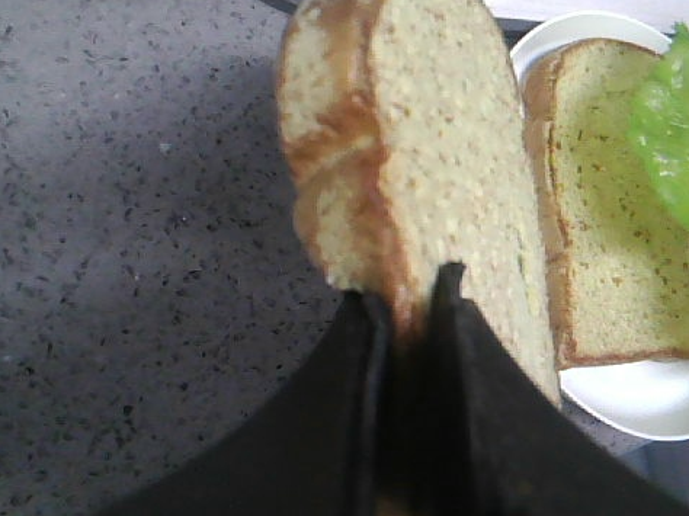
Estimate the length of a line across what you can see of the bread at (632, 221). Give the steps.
Real size ≈ 13.7 cm
Endpoints: (608, 41), (651, 358)
Size in pixels = √((651 - 608)² + (358 - 41)²) = 320 px
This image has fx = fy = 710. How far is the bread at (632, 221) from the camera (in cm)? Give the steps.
Distance from the camera = focal length · real size / size in pixels = 710 · 13.7 / 320 = 30.4 cm
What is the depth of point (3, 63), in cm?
20.6
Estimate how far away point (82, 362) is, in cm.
19.7
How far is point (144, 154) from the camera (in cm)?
22.1
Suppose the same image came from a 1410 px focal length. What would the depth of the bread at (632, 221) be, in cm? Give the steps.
Distance from the camera = focal length · real size / size in pixels = 1410 · 13.7 / 320 = 60.4 cm
